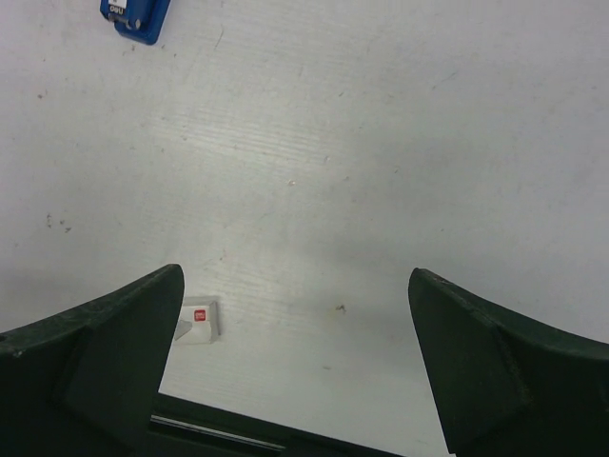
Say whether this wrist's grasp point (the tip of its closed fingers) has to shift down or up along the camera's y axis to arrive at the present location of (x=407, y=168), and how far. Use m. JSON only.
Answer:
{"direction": "up", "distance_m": 0.064}

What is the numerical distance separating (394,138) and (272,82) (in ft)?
0.338

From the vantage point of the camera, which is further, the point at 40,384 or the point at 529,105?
the point at 529,105

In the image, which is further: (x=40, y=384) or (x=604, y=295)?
(x=604, y=295)

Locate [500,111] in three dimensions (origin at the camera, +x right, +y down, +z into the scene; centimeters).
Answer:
(15.0, -8.7, 28.2)

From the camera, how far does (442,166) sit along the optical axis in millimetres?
286

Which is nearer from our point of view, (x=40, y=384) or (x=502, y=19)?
(x=40, y=384)

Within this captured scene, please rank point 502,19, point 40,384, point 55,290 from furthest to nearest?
point 55,290, point 502,19, point 40,384

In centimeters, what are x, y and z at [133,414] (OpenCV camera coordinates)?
(-4.8, 5.3, 10.5)

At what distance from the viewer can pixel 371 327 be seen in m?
0.296

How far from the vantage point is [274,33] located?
285 mm

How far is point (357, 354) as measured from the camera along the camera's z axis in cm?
29.8

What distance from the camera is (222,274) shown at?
0.298 meters

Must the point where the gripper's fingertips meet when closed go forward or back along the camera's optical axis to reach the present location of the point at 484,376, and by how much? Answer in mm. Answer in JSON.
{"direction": "back", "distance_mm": 61}

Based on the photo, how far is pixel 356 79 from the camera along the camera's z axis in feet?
0.935

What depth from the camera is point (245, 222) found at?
0.968 ft

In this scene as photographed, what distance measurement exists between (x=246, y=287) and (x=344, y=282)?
78 mm

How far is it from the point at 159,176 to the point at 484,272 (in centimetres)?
26.6

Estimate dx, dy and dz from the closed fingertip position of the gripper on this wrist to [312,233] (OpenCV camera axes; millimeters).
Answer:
(11, -14, 144)

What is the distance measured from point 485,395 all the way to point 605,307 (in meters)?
0.278

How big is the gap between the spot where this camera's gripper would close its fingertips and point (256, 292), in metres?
0.156

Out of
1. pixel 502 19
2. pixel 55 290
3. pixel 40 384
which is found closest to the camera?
pixel 40 384

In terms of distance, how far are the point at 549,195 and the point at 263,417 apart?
28.6 cm

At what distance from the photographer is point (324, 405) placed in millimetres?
302

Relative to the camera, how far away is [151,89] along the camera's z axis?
29.2 centimetres

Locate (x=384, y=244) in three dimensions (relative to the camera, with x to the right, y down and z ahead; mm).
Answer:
(64, 13, 291)

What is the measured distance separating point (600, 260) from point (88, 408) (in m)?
0.344
